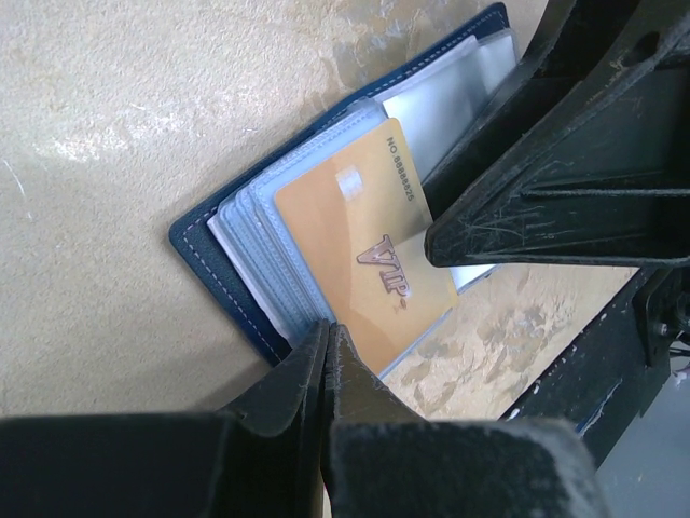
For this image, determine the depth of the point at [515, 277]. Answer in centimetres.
The depth is 23 cm.
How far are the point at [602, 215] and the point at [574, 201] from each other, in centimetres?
Roughly 1 cm.
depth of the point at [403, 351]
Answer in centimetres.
Close to 17 cm.
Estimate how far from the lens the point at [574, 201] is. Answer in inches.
Around 5 in.
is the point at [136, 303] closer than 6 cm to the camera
no
